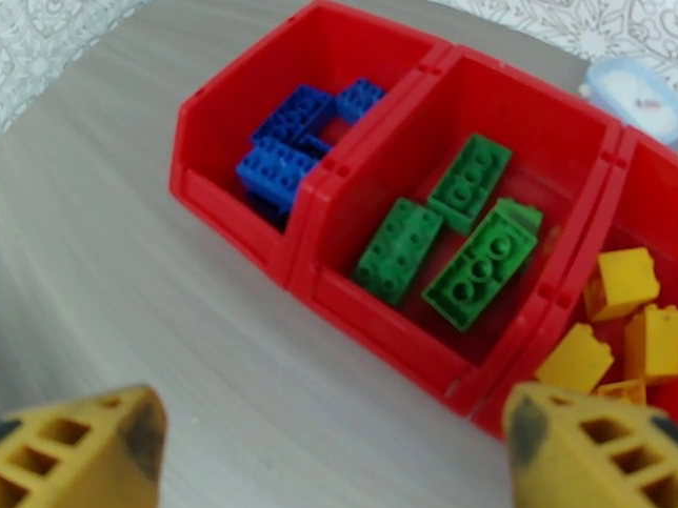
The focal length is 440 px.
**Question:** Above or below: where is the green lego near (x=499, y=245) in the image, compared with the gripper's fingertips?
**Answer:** above

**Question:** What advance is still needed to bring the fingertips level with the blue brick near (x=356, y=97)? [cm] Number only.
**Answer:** 26.8

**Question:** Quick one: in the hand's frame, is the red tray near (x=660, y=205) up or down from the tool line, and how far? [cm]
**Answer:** down 2.0

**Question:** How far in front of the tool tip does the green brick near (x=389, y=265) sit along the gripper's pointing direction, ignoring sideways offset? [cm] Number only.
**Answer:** 14.6

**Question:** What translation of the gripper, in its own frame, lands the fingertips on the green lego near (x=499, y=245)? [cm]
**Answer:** right 8.7, down 4.7, forward 13.8

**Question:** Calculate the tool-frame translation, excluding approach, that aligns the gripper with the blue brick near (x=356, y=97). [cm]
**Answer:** right 1.0, up 0.1

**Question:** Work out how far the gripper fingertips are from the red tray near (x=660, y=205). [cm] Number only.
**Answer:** 24.0

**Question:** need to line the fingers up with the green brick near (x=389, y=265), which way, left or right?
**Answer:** right

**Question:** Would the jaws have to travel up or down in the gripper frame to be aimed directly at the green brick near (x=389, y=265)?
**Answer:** down

